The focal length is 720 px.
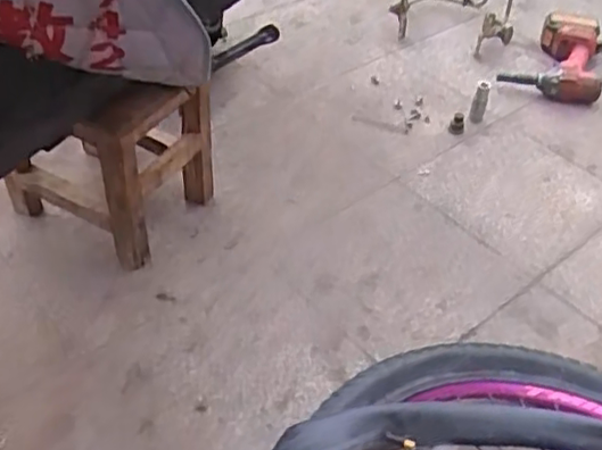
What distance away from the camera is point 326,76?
153.4 cm

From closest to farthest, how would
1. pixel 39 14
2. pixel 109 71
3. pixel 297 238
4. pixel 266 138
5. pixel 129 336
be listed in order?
pixel 39 14, pixel 109 71, pixel 129 336, pixel 297 238, pixel 266 138

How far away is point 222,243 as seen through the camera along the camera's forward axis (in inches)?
44.69

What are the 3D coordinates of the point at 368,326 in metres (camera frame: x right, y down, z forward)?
(0.097, 0.147, 1.040)

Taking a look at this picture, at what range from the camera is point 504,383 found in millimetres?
883

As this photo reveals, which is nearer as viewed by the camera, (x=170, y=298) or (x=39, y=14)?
(x=39, y=14)

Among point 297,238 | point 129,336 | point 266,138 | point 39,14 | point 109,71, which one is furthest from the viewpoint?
point 266,138

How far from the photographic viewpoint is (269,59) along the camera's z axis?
1.502 m

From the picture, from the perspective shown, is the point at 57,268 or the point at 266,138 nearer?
the point at 57,268

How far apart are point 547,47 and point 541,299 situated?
0.735 metres

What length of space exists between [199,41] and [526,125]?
0.879 metres

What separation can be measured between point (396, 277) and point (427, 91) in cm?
55.1

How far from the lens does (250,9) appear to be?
5.487 feet

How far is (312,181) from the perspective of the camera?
1.253m

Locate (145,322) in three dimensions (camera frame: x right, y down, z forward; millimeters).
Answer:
(-217, 136, 1017)

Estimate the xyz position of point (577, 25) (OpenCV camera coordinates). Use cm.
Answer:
(60.2, -43.5, 155.0)

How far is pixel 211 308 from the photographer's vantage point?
41.04 inches

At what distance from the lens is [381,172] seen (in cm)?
127.7

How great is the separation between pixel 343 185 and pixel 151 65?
21.70 inches

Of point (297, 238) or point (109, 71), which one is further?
point (297, 238)

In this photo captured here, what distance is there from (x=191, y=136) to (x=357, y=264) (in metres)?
0.317

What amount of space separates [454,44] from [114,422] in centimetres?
112.4

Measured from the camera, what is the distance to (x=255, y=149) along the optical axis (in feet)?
4.284
